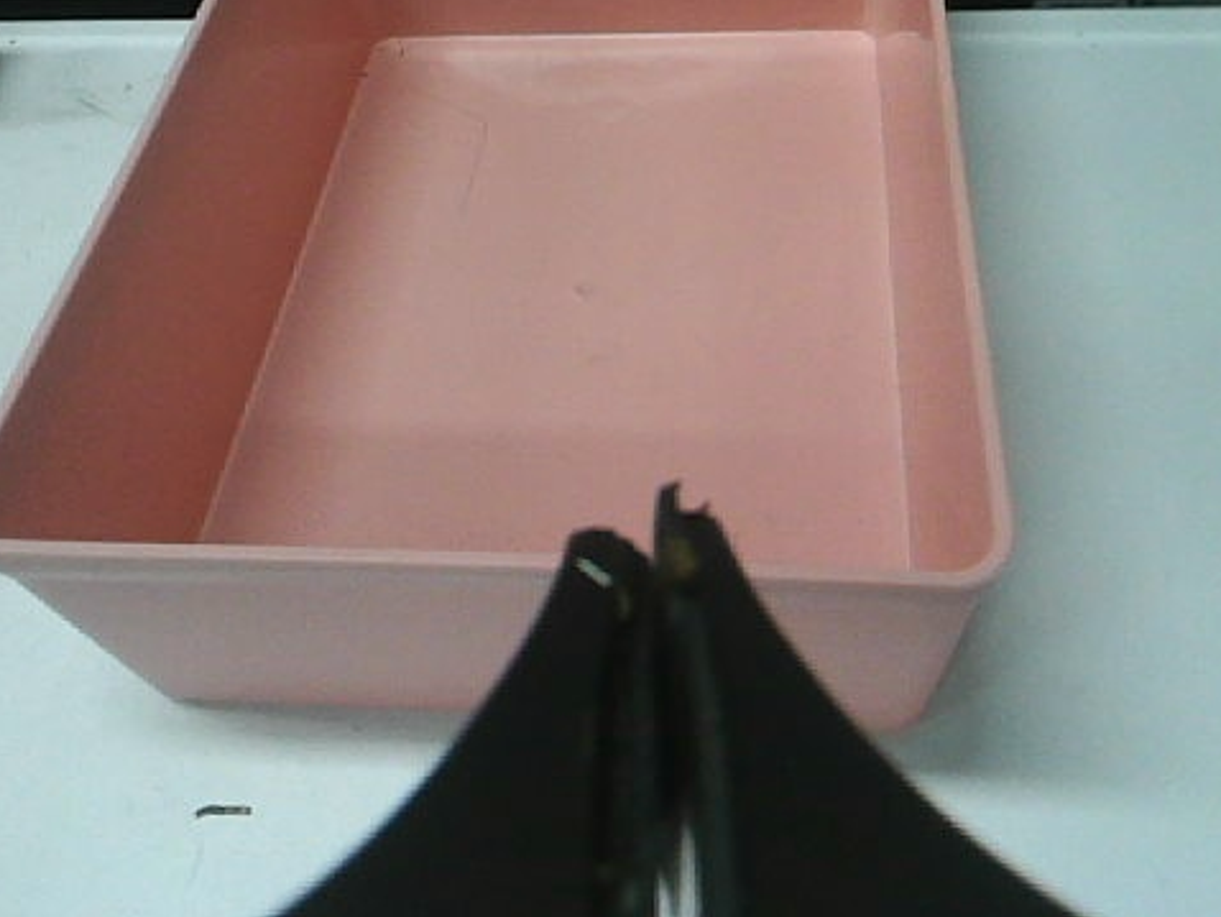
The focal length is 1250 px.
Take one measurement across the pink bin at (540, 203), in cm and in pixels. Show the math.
Actual size ≈ 23.5 cm
Edges: (77, 263), (974, 263)
Size in the image = 974 - 77 = 897 px
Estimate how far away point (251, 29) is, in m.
0.437
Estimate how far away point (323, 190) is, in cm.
49.2
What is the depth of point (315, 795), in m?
0.340
